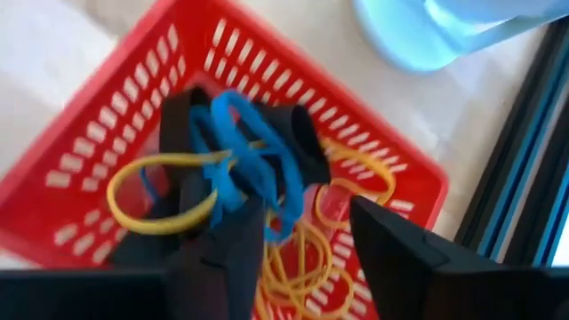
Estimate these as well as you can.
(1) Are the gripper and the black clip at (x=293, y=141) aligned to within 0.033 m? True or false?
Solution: True.
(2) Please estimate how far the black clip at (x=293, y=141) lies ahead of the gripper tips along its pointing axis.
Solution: Roughly 3.0 cm ahead of the tips.
